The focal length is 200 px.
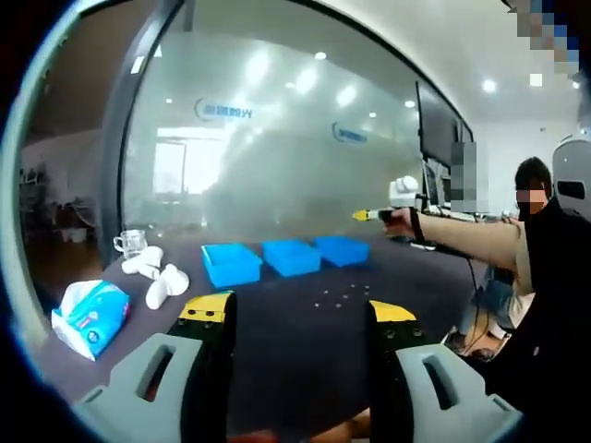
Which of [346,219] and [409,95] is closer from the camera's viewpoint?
[346,219]

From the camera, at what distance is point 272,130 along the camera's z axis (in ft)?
2.497

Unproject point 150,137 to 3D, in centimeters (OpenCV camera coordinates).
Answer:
(-56.3, -27.9, 52.8)

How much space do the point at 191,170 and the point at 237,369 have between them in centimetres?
66.5

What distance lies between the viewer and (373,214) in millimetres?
466

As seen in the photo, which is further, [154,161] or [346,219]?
[346,219]

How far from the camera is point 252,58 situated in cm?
65.7

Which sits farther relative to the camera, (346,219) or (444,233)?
(346,219)

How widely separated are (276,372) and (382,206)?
112.7 centimetres

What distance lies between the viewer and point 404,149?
3.988ft

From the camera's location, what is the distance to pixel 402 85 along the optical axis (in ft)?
3.881

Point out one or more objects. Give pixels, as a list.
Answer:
- glass cup (133, 243)
- tissue pack (90, 316)

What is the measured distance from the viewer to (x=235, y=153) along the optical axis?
702mm

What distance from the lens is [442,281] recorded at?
1.283 feet

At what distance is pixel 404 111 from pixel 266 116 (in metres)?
1.099

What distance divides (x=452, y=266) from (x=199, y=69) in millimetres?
1190

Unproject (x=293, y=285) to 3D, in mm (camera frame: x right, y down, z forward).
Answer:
(-18, 160, 411)

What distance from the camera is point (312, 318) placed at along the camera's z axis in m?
0.290
